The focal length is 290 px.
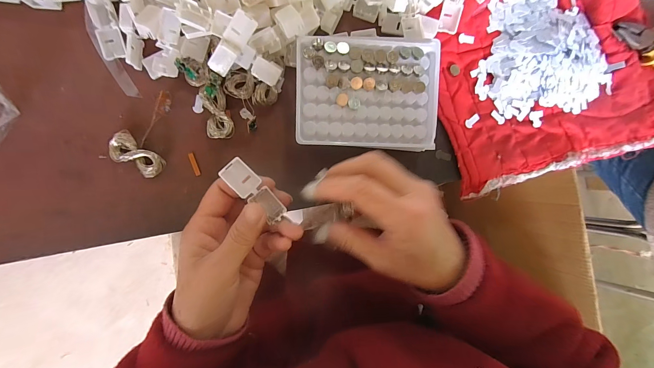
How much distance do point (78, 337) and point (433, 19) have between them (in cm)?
126.4

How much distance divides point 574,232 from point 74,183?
0.820m

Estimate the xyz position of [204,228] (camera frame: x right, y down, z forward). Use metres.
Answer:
(-0.092, 0.033, 0.216)

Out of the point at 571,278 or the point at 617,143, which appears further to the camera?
the point at 571,278

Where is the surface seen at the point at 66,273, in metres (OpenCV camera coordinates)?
(-0.832, 0.285, 0.912)

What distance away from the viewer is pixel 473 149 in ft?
0.999

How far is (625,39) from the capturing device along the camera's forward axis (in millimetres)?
318

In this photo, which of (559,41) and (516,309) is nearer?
(516,309)

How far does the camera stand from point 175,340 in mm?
200

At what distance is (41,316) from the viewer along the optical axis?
35.30 inches

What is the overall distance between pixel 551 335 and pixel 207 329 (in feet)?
0.886

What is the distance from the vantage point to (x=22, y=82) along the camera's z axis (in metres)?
0.245

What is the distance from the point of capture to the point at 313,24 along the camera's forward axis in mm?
258

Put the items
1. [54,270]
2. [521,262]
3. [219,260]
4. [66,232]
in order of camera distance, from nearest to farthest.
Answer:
[219,260] → [66,232] → [521,262] → [54,270]

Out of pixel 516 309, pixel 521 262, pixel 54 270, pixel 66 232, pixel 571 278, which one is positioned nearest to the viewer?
pixel 516 309

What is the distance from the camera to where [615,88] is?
326 millimetres

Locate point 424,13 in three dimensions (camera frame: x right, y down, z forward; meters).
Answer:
(0.099, -0.173, 0.291)

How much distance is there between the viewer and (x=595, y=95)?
32.2cm

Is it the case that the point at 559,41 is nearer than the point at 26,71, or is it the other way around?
the point at 26,71

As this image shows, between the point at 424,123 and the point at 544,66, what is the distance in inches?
6.22

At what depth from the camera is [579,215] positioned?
573 mm

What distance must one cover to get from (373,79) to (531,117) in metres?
0.193

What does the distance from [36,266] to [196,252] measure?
1.113 m
